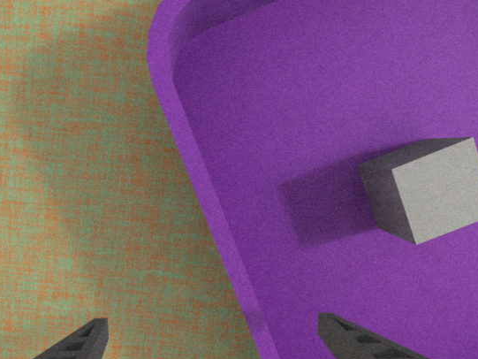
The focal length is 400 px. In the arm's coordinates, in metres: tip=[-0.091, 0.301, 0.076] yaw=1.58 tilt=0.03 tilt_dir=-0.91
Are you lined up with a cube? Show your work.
Cube: pixel (427, 188)
Spot straight below the gripper: (205, 266)
Gap right in the picture ≈ 0.086 m
Gap up in the picture ≈ 0.041 m
Picture right, in the arm's axes = (cos(yaw), sin(yaw)) = (cos(1.58), sin(1.58)) = (-0.009, 1.000)
Picture up, in the arm's axes = (-sin(yaw), cos(yaw)) = (-1.000, -0.009)
Move = gap right · picture right + gap up · picture up = 0.086 · (-0.009, 1.000) + 0.041 · (-1.000, -0.009) = (-0.042, 0.086) m
Target = tip + move = (-0.091, 0.301) + (-0.042, 0.086) = (-0.133, 0.387) m
Distance to move = √((-0.042)² + 0.086²) = 0.096 m
Lined up (within 0.02 m)? 0.096 ≥ 0.02, so no
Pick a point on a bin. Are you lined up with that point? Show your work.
Bin: pixel (307, 201)
Spot straight below the gripper: (205, 266)
Gap right in the picture ≈ 0.049 m
Gap up in the picture ≈ 0.033 m
Picture right, in the arm's axes = (cos(yaw), sin(yaw)) = (cos(1.58), sin(1.58)) = (-0.009, 1.000)
Picture up, in the arm's axes = (-sin(yaw), cos(yaw)) = (-1.000, -0.009)
Move = gap right · picture right + gap up · picture up = 0.049 · (-0.009, 1.000) + 0.033 · (-1.000, -0.009) = (-0.033, 0.049) m
Target = tip + move = (-0.091, 0.301) + (-0.033, 0.049) = (-0.124, 0.350) m
Distance to move = √((-0.033)² + 0.049²) = 0.059 m
Lined up (within 0.02 m)? 0.059 ≥ 0.02, so no
